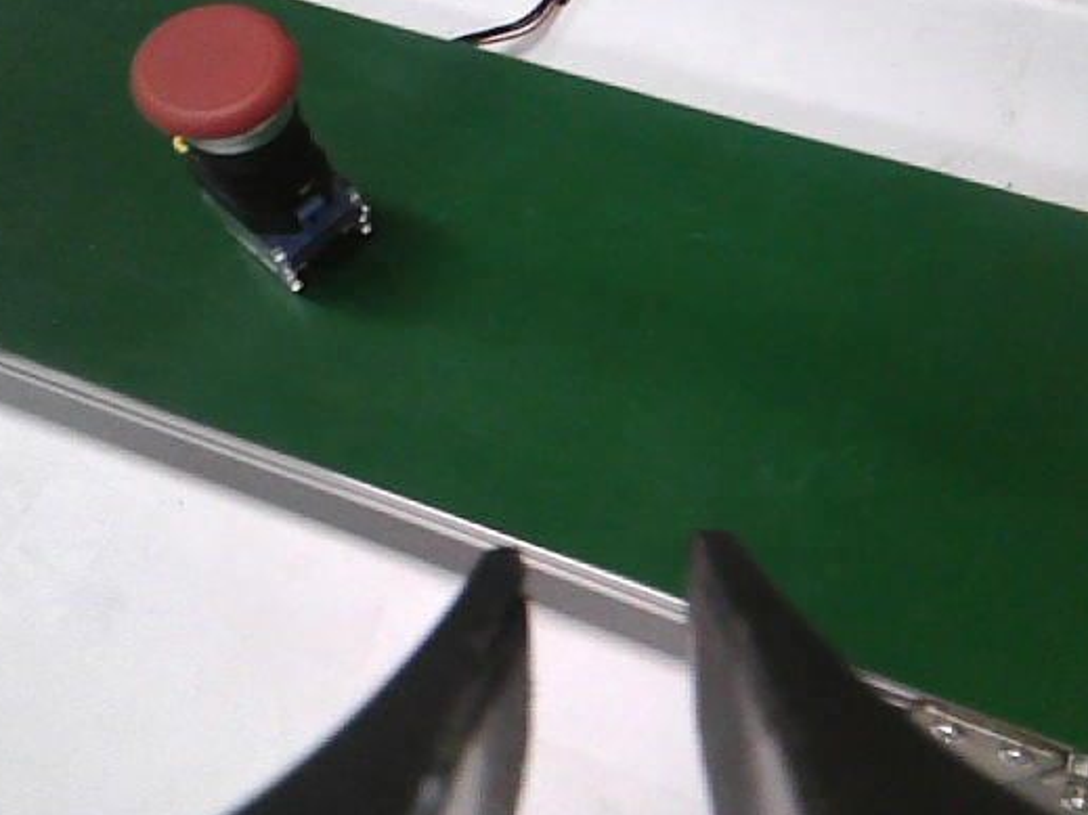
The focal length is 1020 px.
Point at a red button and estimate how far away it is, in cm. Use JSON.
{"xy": [216, 68], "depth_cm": 23.2}
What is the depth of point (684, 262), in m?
0.298
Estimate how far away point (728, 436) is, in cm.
27.3
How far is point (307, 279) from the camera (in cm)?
29.9
